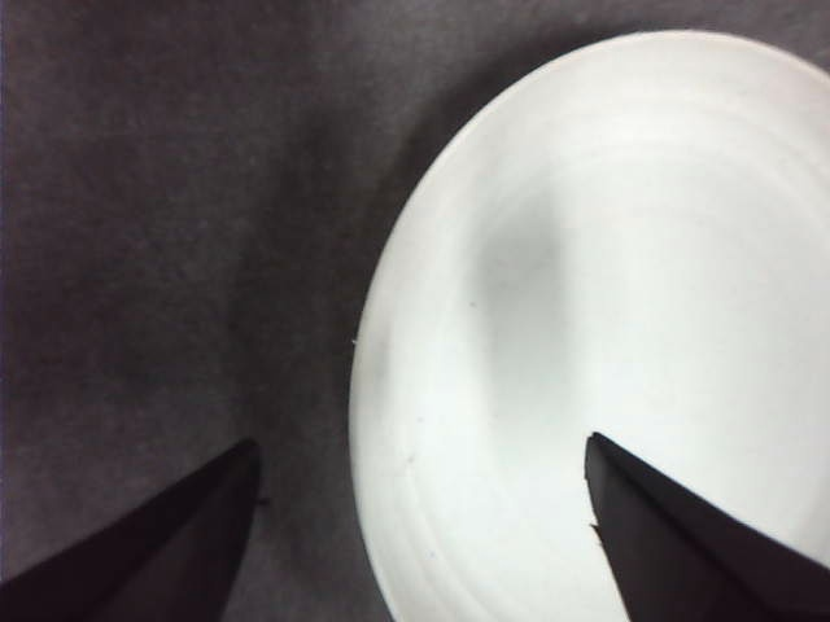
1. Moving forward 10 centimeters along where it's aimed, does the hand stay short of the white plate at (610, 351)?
no
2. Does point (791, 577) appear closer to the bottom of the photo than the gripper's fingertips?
Yes.
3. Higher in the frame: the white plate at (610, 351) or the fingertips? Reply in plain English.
In the frame, the white plate at (610, 351) appears higher than the fingertips.
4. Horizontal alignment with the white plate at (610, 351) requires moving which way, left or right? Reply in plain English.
Right, as far as I can tell.
